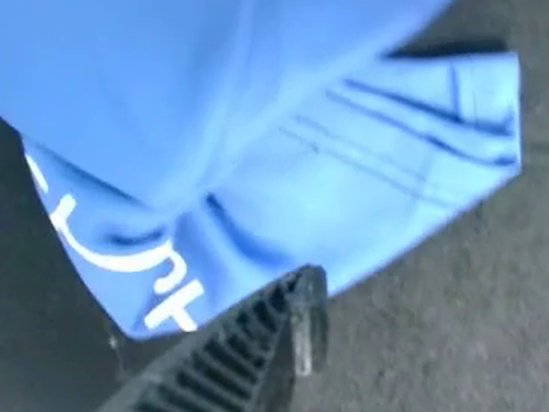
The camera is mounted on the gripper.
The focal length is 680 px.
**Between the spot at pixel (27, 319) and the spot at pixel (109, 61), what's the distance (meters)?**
The segment joining the spot at pixel (27, 319) and the spot at pixel (109, 61) has a length of 0.094 m.

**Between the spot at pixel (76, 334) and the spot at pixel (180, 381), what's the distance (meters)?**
The segment joining the spot at pixel (76, 334) and the spot at pixel (180, 381) has a length of 0.154 m.

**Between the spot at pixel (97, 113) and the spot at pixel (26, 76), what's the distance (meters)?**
The segment joining the spot at pixel (97, 113) and the spot at pixel (26, 76) has a length of 0.025 m.

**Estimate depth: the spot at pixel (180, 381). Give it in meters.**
From the viewpoint of this photo, the spot at pixel (180, 381) is 0.101 m away.

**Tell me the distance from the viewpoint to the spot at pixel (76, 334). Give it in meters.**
Seen from the camera, the spot at pixel (76, 334) lies at a depth of 0.244 m.

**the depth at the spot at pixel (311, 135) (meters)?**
The scene depth at the spot at pixel (311, 135) is 0.215 m.

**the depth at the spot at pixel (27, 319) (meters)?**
The spot at pixel (27, 319) is at a depth of 0.245 m.

